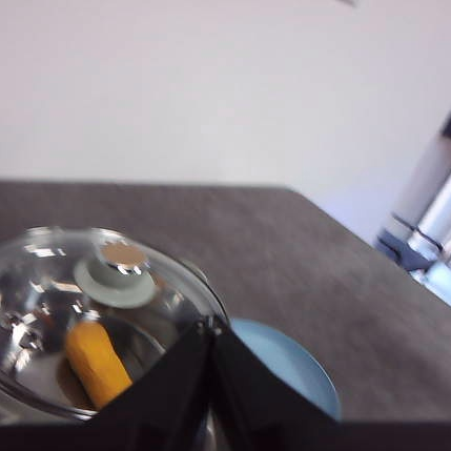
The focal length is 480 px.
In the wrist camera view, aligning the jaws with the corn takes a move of four inches left and seven inches down.
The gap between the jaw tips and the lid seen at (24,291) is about fourteen inches.
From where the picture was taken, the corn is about seventeen inches away.
